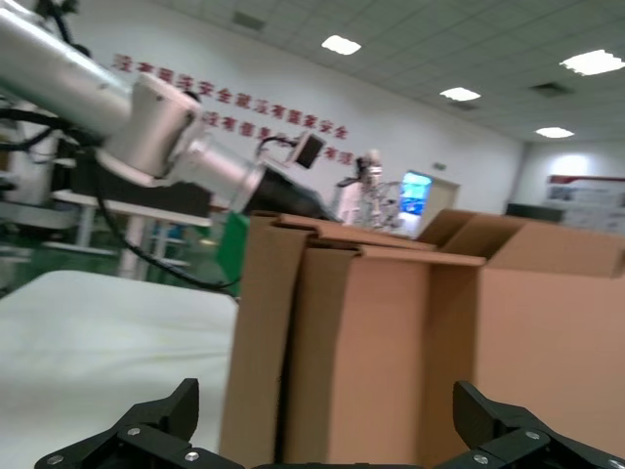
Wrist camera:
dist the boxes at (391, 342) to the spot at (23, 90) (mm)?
388 millimetres
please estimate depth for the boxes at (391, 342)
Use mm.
299 millimetres
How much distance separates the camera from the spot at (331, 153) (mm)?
5455 millimetres
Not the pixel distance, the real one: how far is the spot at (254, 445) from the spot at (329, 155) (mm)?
5375 millimetres
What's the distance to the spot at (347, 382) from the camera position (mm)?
273 millimetres
